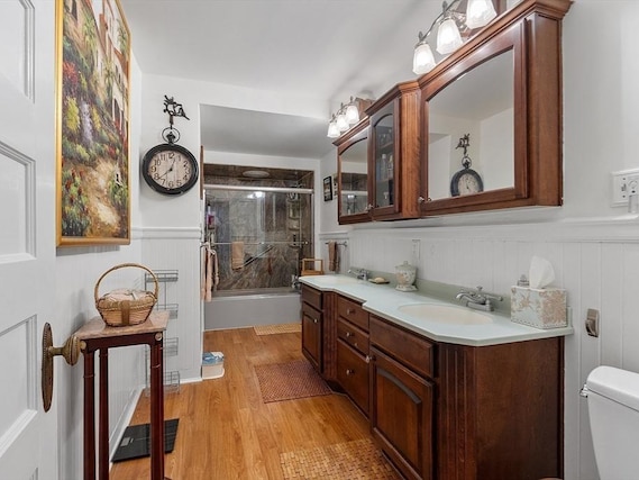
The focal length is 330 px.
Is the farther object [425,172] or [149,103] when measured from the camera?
[149,103]

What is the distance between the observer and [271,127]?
3258mm

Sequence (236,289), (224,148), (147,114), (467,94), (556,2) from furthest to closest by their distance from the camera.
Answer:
(236,289)
(224,148)
(147,114)
(467,94)
(556,2)

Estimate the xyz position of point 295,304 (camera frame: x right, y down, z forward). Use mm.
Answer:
(-334, 890, 4526)

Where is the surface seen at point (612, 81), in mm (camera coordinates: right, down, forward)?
(1026, -555, 1162)

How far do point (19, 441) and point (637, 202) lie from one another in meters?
1.67

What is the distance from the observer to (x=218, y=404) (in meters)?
2.29

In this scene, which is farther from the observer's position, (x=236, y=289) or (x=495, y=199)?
(x=236, y=289)

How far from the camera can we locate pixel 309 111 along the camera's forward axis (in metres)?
3.03

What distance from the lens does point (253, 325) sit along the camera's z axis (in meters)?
4.30

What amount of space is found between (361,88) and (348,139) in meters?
0.48

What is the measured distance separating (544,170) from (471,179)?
0.34 meters

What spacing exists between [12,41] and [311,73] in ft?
7.70

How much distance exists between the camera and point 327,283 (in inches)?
104

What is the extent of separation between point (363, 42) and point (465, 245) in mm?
1466

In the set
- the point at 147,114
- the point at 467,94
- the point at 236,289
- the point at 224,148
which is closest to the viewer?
the point at 467,94

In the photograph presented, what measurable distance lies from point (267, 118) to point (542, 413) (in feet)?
9.36

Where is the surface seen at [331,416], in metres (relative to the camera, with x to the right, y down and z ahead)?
(0.08, 1.16, 2.14)

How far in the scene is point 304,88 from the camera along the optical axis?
2.86 metres

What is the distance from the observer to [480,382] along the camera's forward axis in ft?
3.86

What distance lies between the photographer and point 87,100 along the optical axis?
128cm

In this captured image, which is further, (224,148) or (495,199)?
(224,148)

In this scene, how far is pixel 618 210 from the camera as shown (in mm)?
1143
